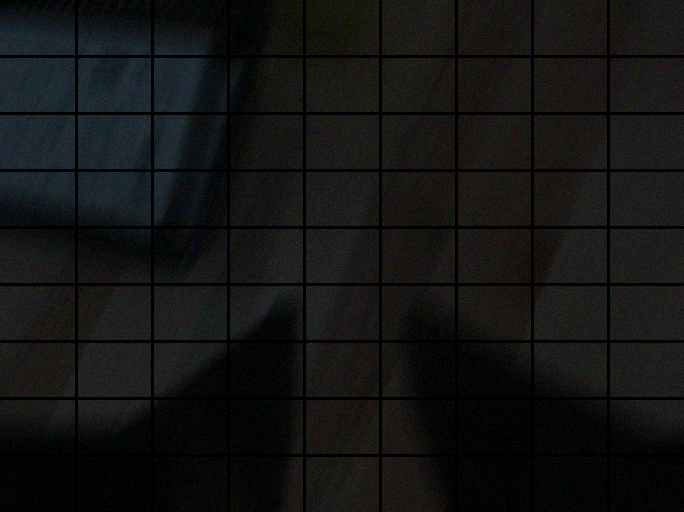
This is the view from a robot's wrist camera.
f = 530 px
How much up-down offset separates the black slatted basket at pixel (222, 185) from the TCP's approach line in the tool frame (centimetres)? Up 0.5 centimetres
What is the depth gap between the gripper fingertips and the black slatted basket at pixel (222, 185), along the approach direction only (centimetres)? Around 10.3 centimetres
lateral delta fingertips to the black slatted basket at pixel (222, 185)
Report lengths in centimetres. Left 4.3 centimetres
